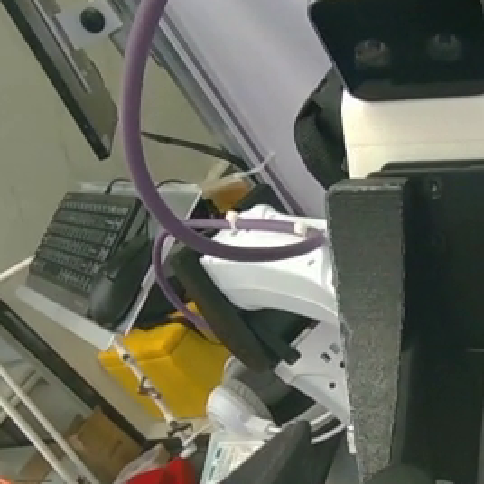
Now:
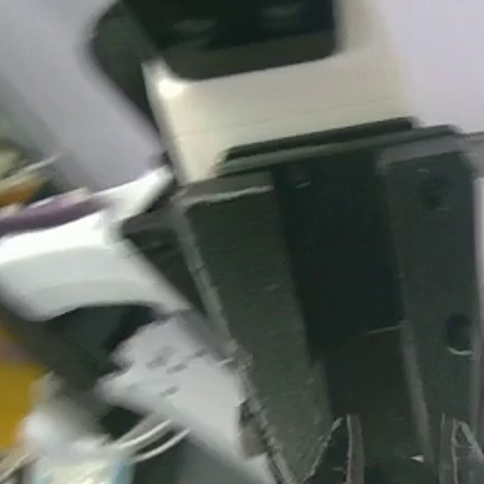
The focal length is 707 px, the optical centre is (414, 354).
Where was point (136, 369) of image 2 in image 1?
[304, 361]
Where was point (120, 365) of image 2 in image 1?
[293, 356]
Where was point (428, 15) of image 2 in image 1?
out of view
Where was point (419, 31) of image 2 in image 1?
out of view
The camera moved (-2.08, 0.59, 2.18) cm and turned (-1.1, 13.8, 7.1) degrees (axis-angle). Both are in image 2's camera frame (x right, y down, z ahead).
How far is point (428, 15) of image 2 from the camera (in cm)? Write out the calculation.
Match in image 1: out of view, so can't triangulate
Depth ~ 60.3 cm
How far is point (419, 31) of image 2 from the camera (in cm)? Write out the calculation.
Match in image 1: out of view, so can't triangulate
Depth ~ 61.2 cm
